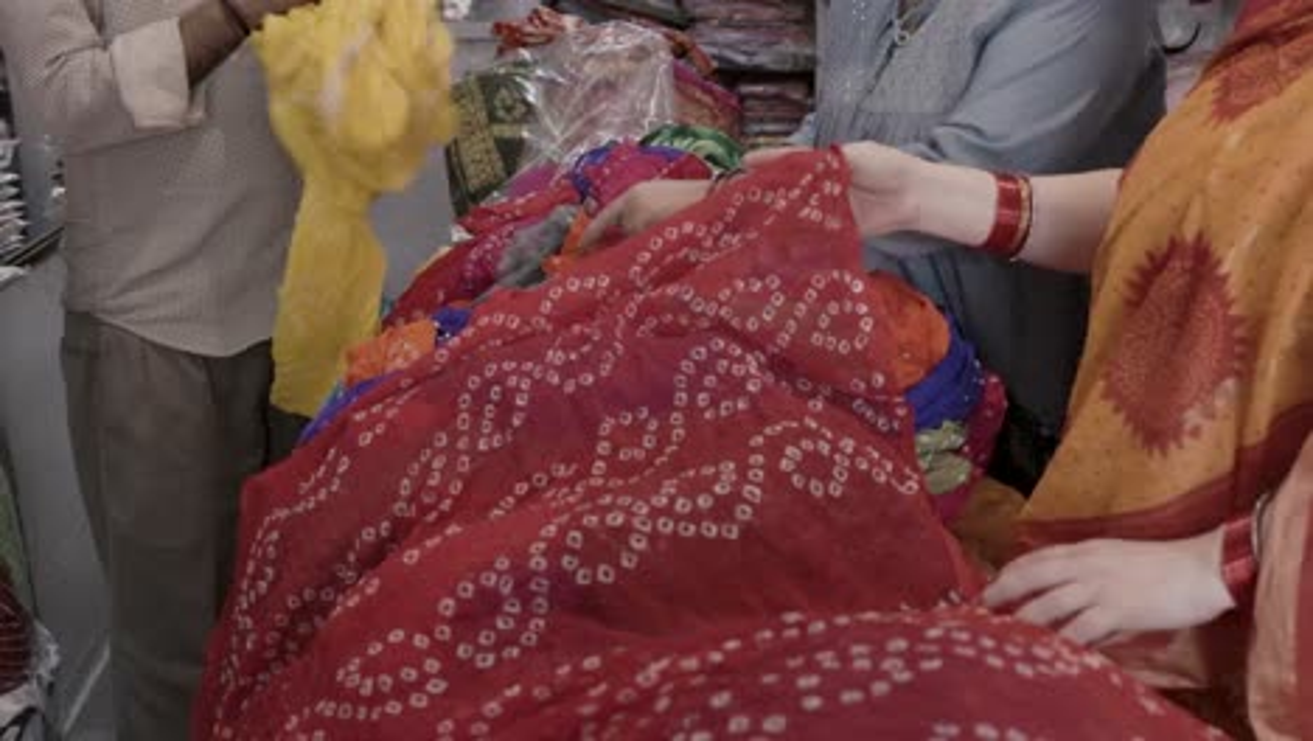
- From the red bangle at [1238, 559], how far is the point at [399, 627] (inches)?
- roughly 24.7 in
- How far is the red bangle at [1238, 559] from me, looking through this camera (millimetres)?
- Close to 1616 mm.
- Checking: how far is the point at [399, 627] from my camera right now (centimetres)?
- 158.5 cm.
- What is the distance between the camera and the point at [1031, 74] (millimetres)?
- Approximately 2182 mm.
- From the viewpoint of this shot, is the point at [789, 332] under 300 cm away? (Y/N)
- Y
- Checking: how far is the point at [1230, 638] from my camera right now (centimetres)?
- 170.3 cm, roughly.
